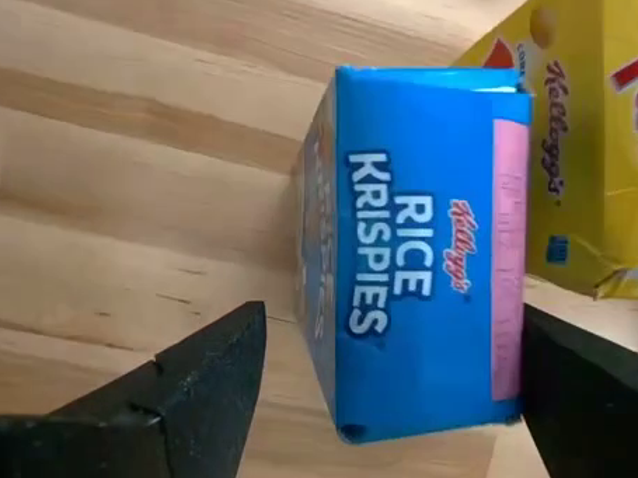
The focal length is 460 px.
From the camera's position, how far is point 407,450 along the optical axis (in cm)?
21.8

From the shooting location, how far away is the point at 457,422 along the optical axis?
8.4cm

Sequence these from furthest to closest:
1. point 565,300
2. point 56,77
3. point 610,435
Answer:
point 565,300, point 56,77, point 610,435

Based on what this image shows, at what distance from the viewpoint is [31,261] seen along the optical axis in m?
0.197

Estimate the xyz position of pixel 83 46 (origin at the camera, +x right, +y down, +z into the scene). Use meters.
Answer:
(-0.099, -0.081, 0.196)

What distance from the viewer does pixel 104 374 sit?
0.202 m

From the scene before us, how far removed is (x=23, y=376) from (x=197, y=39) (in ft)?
0.533

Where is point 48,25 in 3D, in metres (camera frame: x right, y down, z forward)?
(-0.112, -0.089, 0.194)

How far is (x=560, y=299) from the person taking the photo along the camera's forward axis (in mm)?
224

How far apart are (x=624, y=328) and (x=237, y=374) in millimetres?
227

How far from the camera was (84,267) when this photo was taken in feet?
0.655

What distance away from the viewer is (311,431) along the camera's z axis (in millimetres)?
213

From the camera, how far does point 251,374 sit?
0.093 metres

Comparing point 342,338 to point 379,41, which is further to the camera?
point 379,41

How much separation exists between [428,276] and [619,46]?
6.1cm

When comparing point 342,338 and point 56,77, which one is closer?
point 342,338

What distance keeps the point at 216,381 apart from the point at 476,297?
49 mm

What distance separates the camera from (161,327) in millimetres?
204

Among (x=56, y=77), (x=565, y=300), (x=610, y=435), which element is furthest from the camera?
(x=565, y=300)

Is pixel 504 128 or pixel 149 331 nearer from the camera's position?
pixel 504 128

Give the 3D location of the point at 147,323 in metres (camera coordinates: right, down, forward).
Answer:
(-0.075, 0.037, 0.203)

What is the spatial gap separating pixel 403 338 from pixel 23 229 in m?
0.181

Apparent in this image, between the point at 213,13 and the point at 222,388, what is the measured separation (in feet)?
0.580
